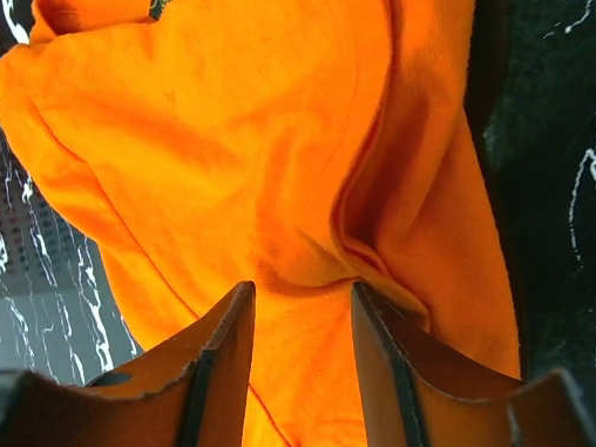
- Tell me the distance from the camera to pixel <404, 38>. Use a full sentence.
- The distance between the camera and pixel <404, 38> comes out to 4.5 inches.
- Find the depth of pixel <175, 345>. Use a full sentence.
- From the lens, pixel <175, 345> is about 3.7 inches away.
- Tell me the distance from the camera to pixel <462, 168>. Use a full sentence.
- The range from the camera to pixel <462, 168> is 4.7 inches.
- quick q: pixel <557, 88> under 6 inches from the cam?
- yep
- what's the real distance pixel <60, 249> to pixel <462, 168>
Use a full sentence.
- The 3D distance between pixel <60, 249> and pixel <462, 168> comes to 10.9 inches.
